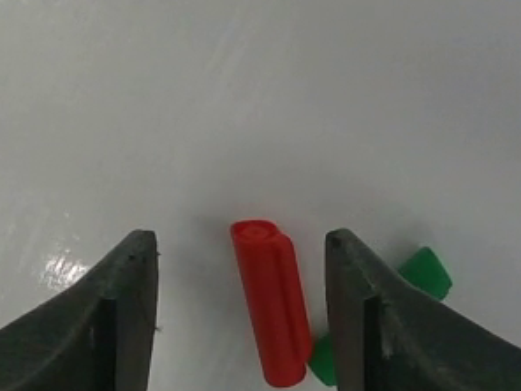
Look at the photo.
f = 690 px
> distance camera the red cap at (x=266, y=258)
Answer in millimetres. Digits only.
165
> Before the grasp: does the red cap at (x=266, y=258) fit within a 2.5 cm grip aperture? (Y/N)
Y.
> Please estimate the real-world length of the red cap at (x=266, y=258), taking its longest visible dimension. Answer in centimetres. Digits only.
4.2
